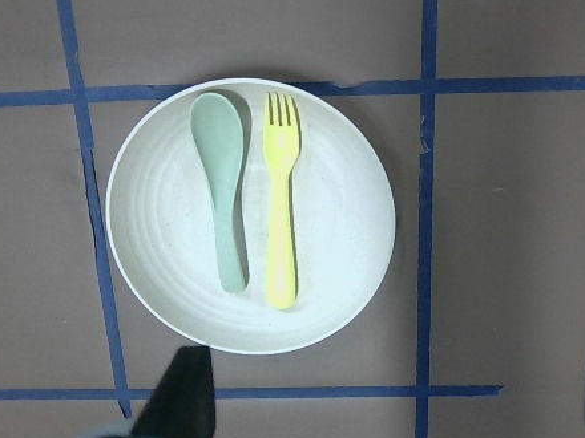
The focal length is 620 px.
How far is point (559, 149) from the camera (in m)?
0.432
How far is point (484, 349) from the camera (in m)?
0.479
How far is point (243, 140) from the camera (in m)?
0.431
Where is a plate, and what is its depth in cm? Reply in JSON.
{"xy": [158, 194], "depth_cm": 44.2}
